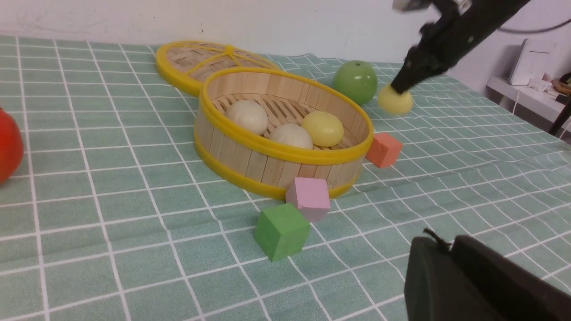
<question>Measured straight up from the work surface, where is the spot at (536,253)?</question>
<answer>0 millimeters.</answer>
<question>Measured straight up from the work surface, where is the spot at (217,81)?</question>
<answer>55 millimeters.</answer>
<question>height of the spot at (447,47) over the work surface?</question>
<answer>165 millimeters.</answer>
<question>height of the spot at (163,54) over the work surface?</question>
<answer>20 millimeters.</answer>
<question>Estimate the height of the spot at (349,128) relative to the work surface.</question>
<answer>36 millimeters.</answer>
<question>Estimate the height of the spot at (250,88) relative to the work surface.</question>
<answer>35 millimeters.</answer>
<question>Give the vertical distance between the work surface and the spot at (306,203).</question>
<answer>30 millimeters.</answer>
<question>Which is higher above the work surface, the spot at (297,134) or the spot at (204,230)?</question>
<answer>The spot at (297,134).</answer>
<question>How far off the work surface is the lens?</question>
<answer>261 millimeters.</answer>
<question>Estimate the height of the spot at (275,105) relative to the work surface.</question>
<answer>25 millimeters.</answer>
